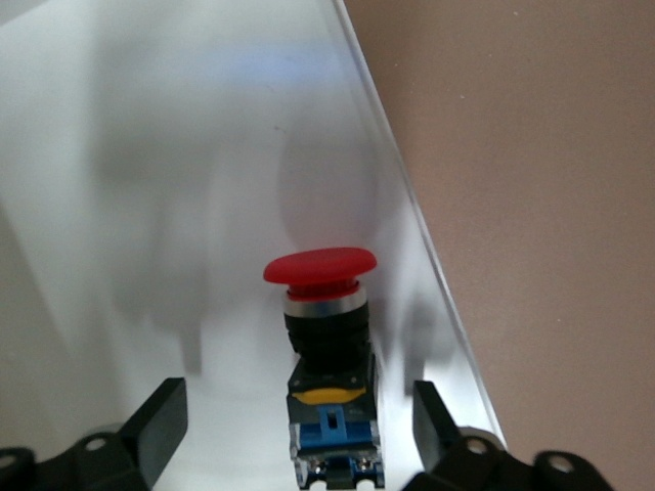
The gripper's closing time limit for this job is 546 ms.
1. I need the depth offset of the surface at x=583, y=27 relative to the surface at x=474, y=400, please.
10.7 cm
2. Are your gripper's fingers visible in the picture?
Yes, they show at the bottom of the picture.
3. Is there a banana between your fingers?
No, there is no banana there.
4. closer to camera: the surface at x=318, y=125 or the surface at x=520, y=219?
the surface at x=318, y=125
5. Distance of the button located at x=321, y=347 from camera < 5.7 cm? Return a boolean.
false
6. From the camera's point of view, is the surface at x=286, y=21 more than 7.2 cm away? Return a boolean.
true
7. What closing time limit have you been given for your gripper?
The closing time limit is 546 ms.
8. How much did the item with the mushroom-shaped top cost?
I can't tell from a photo.
